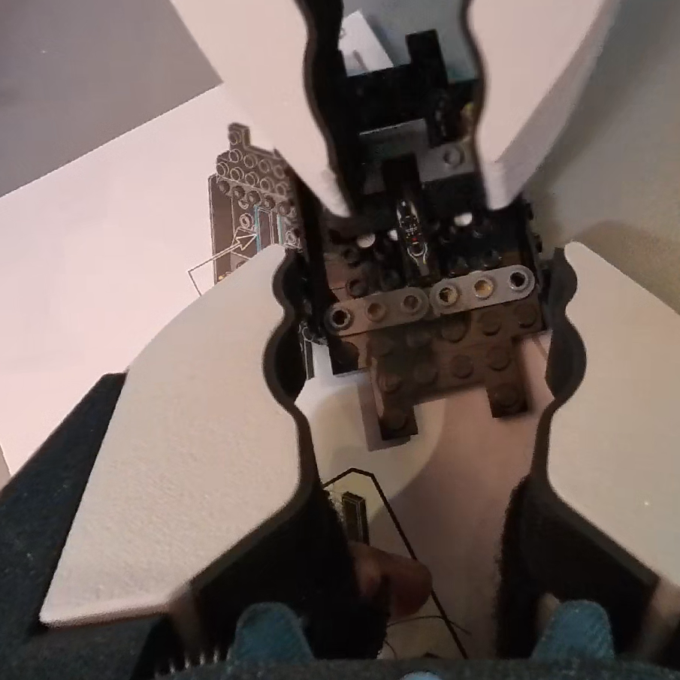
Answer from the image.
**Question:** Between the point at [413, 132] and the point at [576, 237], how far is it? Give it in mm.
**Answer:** 47

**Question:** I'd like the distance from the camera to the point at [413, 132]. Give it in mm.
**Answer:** 142

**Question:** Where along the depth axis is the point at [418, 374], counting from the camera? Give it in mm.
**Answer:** 135

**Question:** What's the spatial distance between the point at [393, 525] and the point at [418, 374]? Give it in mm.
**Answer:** 34

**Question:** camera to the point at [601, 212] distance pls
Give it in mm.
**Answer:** 140

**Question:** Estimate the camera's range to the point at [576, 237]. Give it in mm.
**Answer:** 140

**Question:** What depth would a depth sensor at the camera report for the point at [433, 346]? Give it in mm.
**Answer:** 136

